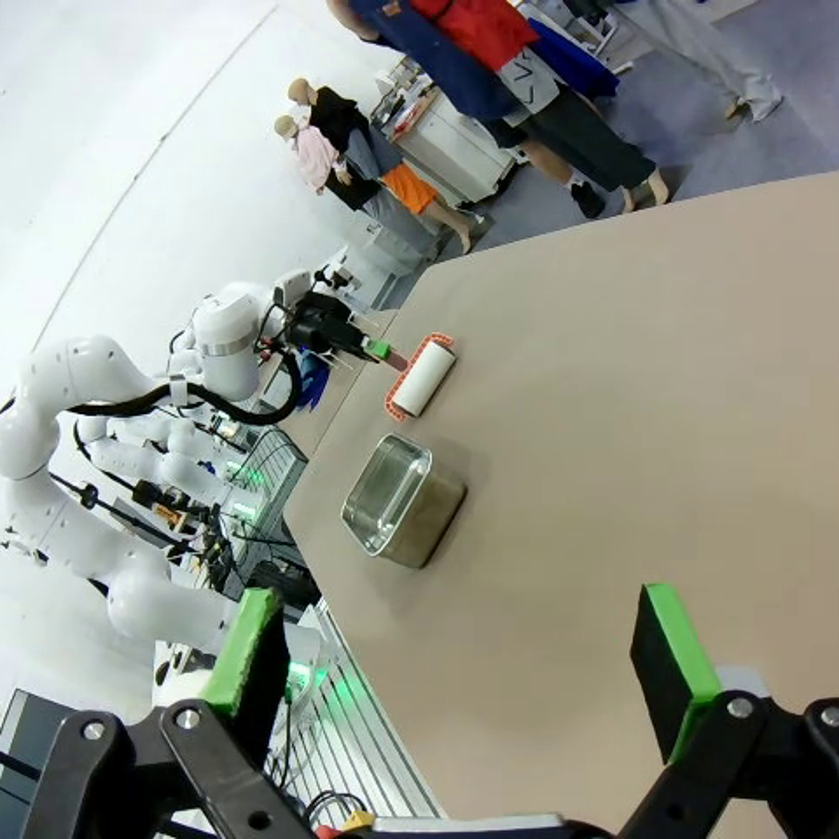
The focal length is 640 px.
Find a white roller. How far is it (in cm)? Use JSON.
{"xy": [416, 388], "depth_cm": 87.2}
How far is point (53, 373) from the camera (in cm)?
78.0
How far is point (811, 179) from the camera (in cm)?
45.7
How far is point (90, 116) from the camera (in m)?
3.608
